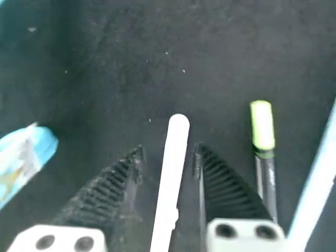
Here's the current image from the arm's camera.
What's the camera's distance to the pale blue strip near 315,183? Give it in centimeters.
Somewhere near 15.2 centimeters.
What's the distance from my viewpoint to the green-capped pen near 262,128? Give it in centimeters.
14.0 centimeters or so.
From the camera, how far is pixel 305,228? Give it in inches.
6.4 inches.
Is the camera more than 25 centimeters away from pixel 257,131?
nope
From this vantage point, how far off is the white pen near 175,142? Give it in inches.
It's about 5.7 inches away.
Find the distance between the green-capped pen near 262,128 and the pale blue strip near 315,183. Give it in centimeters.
Estimated: 5.4 centimeters.
